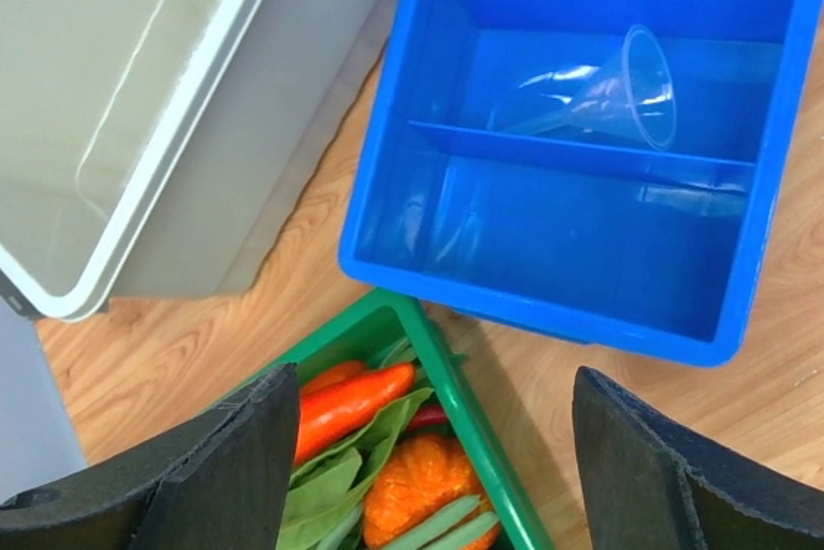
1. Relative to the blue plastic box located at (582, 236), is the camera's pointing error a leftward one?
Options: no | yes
yes
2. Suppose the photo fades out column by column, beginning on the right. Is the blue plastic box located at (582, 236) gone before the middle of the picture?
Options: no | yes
yes
